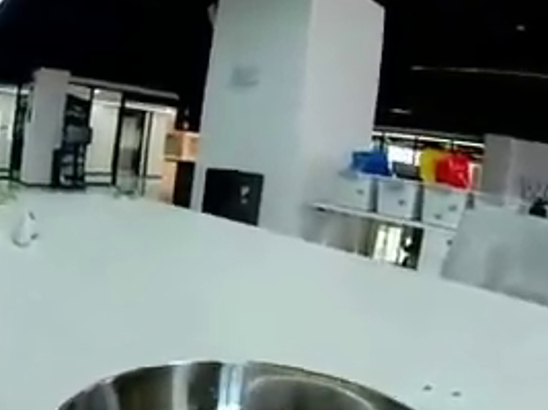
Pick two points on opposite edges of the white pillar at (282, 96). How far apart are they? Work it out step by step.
True span ≈ 143.5 cm
Opposite edges: (205, 85), (374, 109)
Apparent span = √((374 - 205)² + (109 - 85)²) = 171 px
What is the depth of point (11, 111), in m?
5.93
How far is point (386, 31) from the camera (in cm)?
419.6
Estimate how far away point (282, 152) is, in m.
2.99
